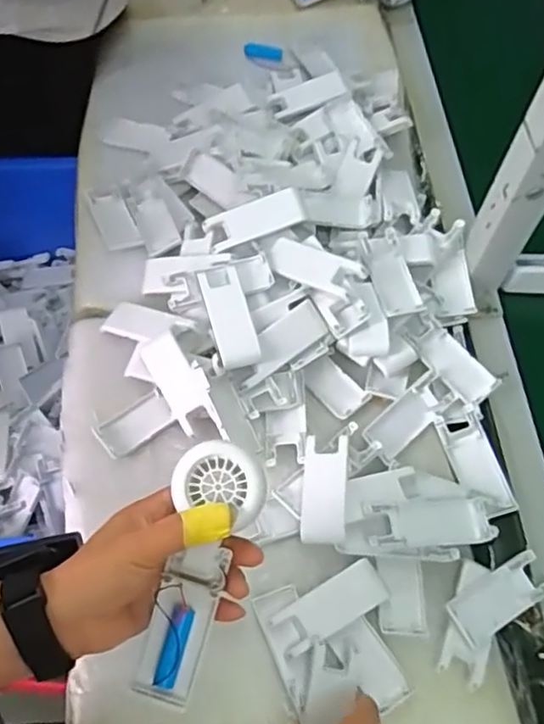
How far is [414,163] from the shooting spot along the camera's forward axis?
797mm

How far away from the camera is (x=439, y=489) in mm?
592

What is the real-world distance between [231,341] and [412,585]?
272 millimetres

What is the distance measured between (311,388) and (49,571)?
1.133 ft

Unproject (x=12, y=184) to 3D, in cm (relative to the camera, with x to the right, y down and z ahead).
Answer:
(-34.9, -23.2, 86.7)

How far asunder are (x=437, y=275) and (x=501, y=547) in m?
0.282

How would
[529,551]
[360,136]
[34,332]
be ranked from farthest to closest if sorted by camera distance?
[34,332]
[360,136]
[529,551]

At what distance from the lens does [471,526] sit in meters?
0.560

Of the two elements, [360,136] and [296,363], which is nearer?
[296,363]

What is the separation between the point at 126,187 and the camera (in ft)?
2.435

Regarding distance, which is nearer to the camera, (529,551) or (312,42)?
(529,551)

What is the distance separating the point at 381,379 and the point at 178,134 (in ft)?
1.270

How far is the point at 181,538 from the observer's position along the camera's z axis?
1.178ft

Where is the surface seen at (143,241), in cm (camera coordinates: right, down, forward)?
(-14.0, -12.5, 69.7)

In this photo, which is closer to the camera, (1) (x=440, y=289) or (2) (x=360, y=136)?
(1) (x=440, y=289)

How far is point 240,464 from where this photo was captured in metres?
0.387

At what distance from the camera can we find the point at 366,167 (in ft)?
2.435

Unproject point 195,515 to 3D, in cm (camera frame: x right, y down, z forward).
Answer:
(-4.5, 9.1, 36.6)

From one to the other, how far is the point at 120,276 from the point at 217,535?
0.395 meters

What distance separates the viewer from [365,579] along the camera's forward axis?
53.7 centimetres

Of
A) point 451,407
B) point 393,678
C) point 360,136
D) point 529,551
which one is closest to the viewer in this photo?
point 393,678

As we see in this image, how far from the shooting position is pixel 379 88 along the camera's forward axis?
0.831 meters

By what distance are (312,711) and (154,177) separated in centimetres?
57.1
